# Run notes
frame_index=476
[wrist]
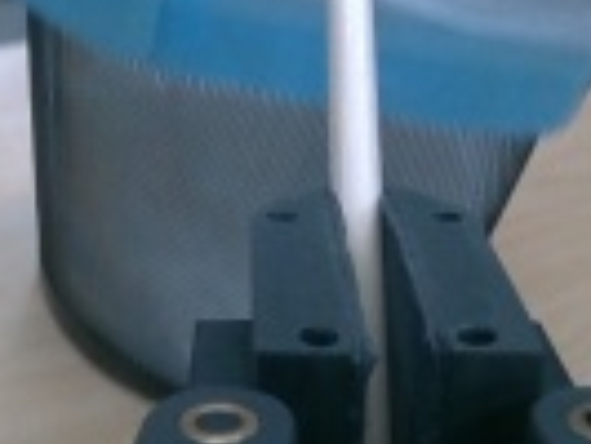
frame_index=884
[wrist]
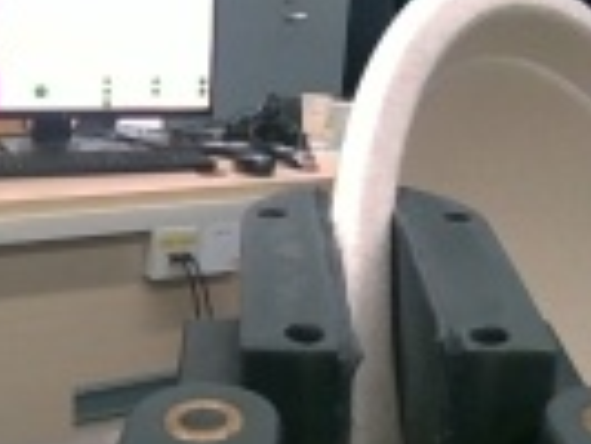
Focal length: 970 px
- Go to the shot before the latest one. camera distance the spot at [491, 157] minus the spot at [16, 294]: -8.4 cm
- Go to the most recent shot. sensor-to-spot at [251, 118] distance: 201.8 cm
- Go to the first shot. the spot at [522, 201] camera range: 56.4 cm
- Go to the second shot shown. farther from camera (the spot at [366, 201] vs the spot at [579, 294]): The spot at [579, 294]
